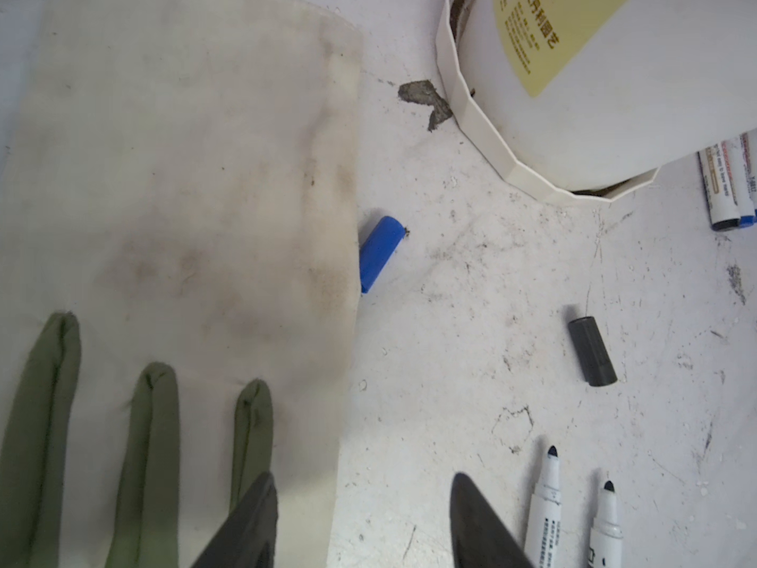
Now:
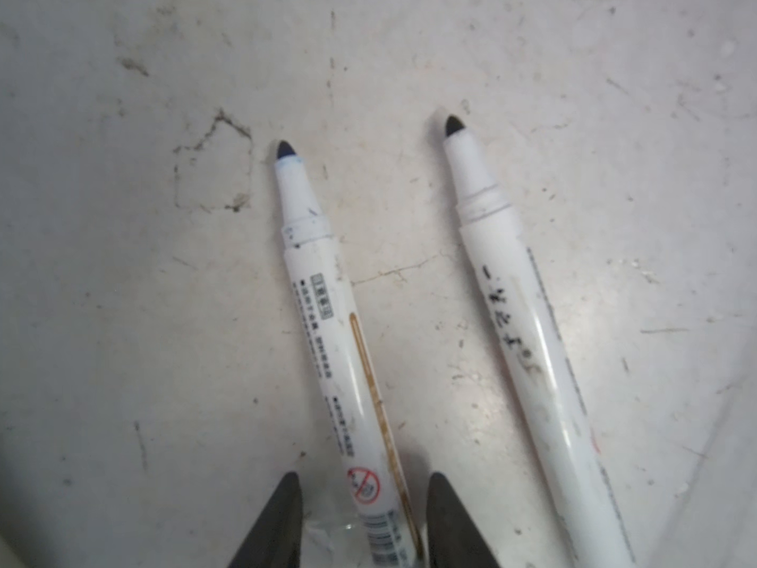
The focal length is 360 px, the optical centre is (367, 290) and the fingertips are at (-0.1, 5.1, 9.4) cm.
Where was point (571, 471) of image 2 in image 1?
out of view
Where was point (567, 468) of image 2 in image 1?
out of view
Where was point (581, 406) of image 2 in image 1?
out of view
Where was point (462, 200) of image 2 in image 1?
[601, 520]
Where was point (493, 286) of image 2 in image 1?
out of view
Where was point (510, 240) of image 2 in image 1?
[619, 555]
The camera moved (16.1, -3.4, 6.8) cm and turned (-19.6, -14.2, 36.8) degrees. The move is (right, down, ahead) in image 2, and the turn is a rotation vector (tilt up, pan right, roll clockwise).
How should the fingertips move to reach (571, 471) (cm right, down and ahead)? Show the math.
Same point in image 1: out of view, so can't triangulate
Estimated depth ≈ 8.9 cm
Right of the camera ≈ 5.1 cm
Down from the camera ≈ 4.2 cm
Offset = (right, down, depth) - fingertips = (5.1, 4.2, 8.9) - (-0.1, 5.1, 9.4) = (5.2, -0.9, -0.5) cm
Between the fingers? no
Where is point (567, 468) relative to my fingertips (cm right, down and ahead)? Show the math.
Same point in image 1: out of view, so can't triangulate
Estimated depth ≈ 9.0 cm
Right of the camera ≈ 5.0 cm
Down from the camera ≈ 4.2 cm
Offset = (right, down, depth) - fingertips = (5.0, 4.2, 9.0) - (-0.1, 5.1, 9.4) = (5.1, -0.9, -0.4) cm
Between the fingers? no
